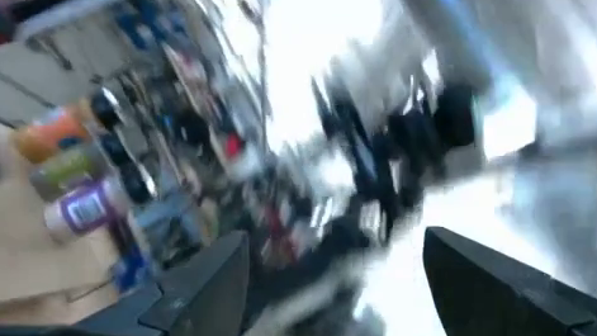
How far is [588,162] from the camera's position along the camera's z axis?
2170 millimetres

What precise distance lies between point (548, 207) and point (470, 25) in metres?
1.157

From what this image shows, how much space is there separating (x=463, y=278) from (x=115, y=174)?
44.7 centimetres

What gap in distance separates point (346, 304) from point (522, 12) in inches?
82.51

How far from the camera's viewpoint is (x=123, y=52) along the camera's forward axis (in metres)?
4.123

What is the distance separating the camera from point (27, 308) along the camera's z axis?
39.4 centimetres

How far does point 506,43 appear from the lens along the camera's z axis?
2381mm

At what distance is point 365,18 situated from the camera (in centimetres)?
311.1

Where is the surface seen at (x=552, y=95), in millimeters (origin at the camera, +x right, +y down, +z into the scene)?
(1380, -393, 2239)

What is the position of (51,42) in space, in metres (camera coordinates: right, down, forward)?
(-2.136, -1.084, 3.511)

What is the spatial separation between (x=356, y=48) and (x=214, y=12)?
5.086ft

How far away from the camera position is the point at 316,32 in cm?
332.5

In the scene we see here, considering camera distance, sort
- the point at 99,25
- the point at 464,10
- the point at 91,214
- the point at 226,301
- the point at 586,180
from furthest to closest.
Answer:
1. the point at 99,25
2. the point at 464,10
3. the point at 586,180
4. the point at 91,214
5. the point at 226,301

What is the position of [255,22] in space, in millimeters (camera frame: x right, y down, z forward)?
(-387, -1304, 3685)

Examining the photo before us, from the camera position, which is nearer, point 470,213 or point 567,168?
point 567,168

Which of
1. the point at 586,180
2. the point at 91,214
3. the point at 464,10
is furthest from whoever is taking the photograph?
the point at 464,10

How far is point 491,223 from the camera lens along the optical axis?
97.35 inches

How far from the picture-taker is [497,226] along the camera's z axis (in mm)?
2453

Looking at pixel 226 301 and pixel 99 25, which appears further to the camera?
pixel 99 25

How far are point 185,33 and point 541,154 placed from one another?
3343 millimetres

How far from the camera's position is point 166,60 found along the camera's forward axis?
13.356 ft

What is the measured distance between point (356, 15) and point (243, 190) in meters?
1.579

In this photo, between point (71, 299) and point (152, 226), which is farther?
point (152, 226)
